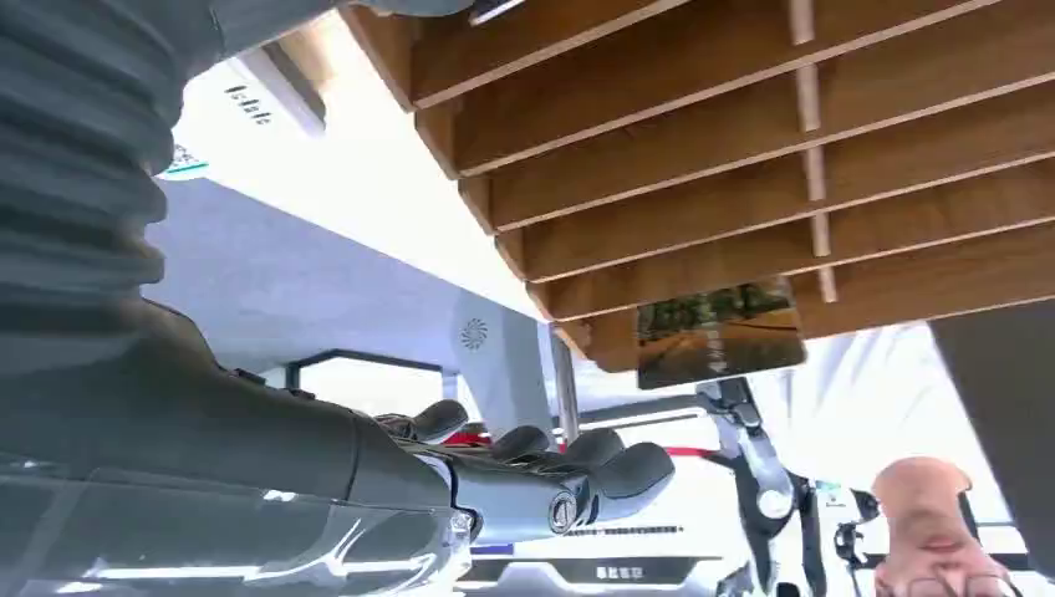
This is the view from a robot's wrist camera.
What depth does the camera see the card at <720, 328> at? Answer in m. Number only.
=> 0.187
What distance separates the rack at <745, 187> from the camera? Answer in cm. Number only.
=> 17.6
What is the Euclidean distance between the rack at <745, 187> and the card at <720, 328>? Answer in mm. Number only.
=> 49
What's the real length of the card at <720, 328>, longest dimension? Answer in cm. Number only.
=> 5.4
